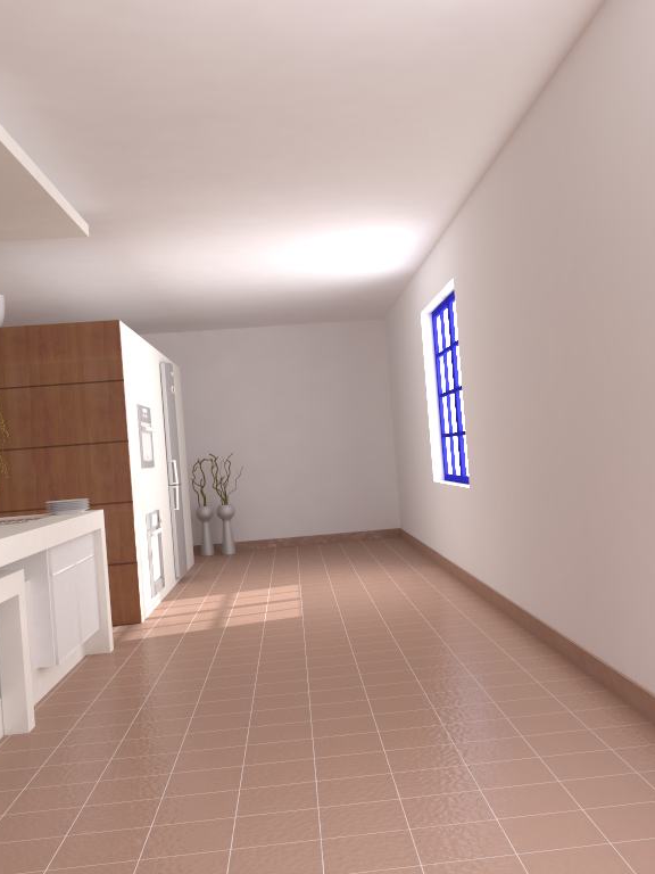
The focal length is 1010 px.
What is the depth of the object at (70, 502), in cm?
556.5
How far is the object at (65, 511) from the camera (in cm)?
556.5
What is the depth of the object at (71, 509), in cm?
556.5
